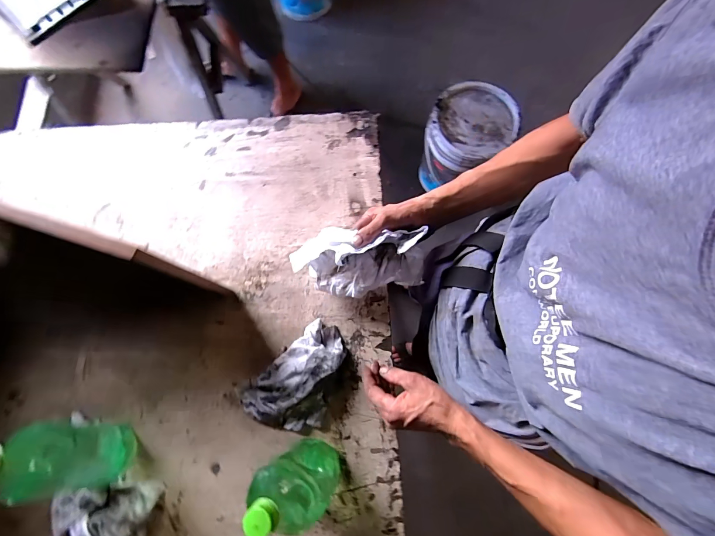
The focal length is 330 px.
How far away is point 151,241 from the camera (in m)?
0.60

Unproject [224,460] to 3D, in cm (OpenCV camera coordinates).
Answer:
(-20.6, 29.9, 51.5)

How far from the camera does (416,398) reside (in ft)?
1.38

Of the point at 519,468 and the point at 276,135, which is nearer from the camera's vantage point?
the point at 519,468

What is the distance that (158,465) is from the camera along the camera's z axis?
1.691 feet

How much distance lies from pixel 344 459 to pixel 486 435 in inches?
9.14

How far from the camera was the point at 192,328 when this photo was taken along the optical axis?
0.56 m

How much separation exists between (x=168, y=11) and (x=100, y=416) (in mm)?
1223

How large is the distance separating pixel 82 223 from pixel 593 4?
2541 millimetres

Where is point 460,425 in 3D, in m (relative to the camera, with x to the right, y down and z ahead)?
(0.125, 0.192, 0.403)

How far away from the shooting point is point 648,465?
0.20 metres

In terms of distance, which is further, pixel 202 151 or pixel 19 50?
pixel 19 50

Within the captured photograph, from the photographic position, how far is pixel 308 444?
1.643 ft

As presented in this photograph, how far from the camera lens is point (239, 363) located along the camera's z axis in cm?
54.6

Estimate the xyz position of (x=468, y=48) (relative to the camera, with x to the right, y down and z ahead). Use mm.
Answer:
(636, -1253, 1893)

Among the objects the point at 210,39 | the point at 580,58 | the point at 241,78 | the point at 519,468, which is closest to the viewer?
the point at 519,468

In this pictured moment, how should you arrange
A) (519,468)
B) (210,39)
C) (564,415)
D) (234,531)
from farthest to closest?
(210,39) → (234,531) → (519,468) → (564,415)

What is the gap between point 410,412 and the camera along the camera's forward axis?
1.363 feet

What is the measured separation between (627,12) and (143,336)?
2.68 metres

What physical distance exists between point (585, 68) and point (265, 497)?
2576mm

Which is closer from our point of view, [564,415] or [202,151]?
[564,415]

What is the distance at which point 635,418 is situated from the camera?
0.650ft

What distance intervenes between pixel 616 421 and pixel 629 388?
2.9cm
